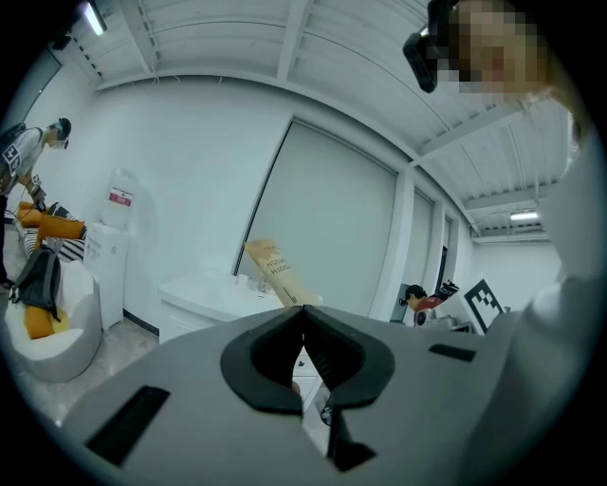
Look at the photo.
Prompt: distance pixel (384, 121) and pixel (408, 216)
Measure in m.
Response: 1.17m

Prompt: Taking 4m as the threshold, is pixel (371, 314) beyond it from the camera? Answer yes or no.
Response: no

Prompt: Report the depth value at pixel (384, 121). Measure in m.
Response: 1.23m

Prompt: Depth reading at pixel (408, 216) (m)?
Response: 1.51m

Prompt: Depth estimate for pixel (355, 280), please. Measure in m.
Response: 1.44m

Prompt: How far is pixel (350, 256) from me, looking through this camera (m)?
Response: 1.43m

